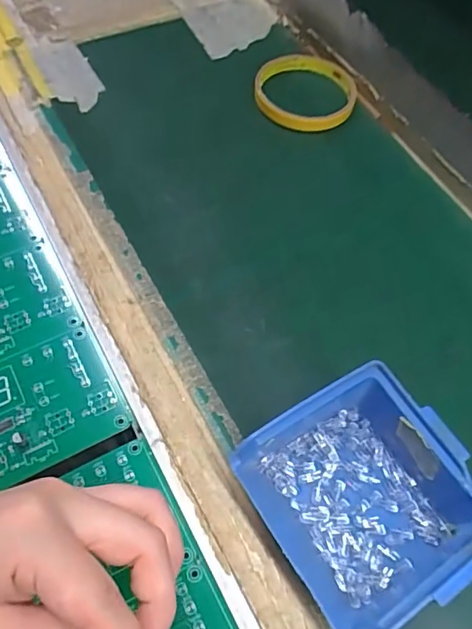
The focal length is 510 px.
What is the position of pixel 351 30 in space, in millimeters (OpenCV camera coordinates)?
(92, -226, 424)

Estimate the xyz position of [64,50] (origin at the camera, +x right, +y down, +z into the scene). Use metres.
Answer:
(-0.156, -0.239, 0.485)

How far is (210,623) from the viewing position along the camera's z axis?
24.9cm

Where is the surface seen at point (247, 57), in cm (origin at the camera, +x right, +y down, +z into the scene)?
(1.0, -22.7, 47.2)

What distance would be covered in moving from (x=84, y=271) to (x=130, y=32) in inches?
10.80

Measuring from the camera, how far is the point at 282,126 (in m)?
0.433

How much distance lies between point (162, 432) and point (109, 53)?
363mm

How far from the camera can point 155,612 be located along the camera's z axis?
185 millimetres

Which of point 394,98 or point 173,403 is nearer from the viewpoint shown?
point 173,403

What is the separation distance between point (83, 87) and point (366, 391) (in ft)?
1.153

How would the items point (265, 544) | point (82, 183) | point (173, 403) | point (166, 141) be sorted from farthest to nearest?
point (166, 141) > point (82, 183) > point (173, 403) > point (265, 544)

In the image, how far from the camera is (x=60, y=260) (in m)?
0.360

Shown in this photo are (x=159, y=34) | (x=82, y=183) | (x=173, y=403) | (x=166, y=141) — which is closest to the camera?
(x=173, y=403)

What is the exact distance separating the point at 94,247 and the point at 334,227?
17.0 centimetres

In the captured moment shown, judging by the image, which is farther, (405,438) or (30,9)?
(30,9)

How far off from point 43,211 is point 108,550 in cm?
26.7

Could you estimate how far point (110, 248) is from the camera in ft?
1.159

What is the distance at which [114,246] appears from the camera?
0.355m

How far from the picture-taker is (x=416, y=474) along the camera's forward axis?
278mm

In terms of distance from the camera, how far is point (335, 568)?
0.250 metres

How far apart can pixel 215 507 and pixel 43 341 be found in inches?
6.06

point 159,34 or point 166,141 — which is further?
point 159,34

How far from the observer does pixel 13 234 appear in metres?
0.371
